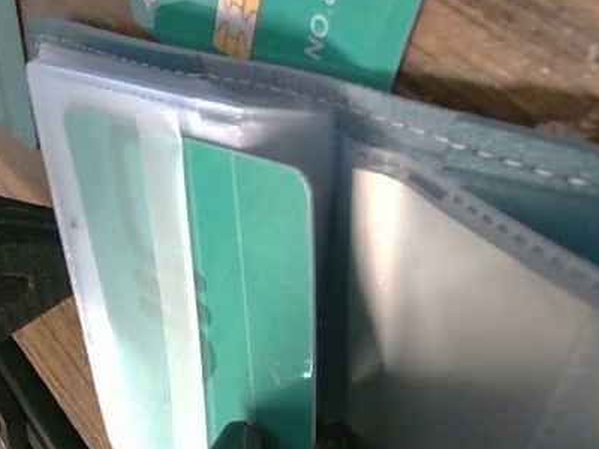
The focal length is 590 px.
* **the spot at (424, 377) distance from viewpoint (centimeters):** 8
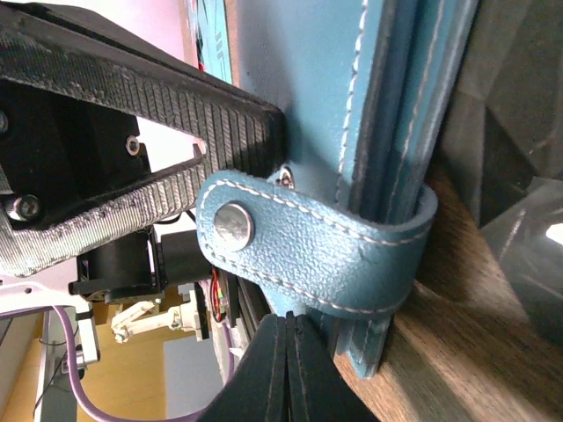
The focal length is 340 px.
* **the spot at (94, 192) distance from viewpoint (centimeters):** 11
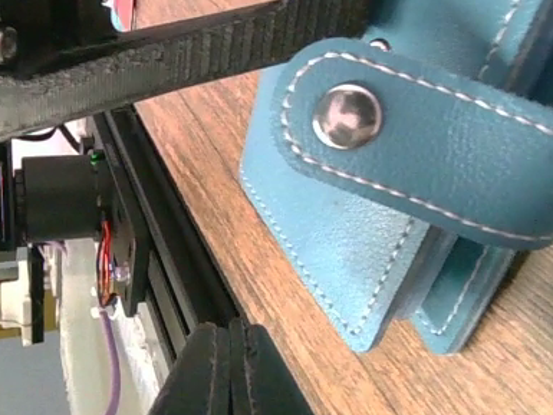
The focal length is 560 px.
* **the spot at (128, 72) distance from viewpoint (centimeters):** 9
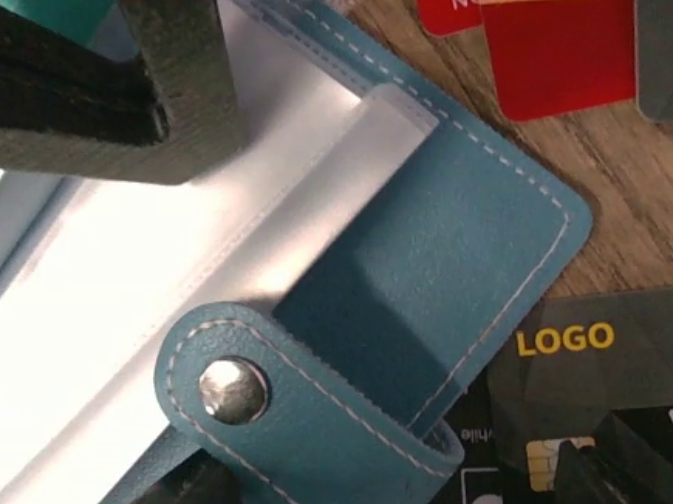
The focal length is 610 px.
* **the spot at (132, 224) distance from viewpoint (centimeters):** 10
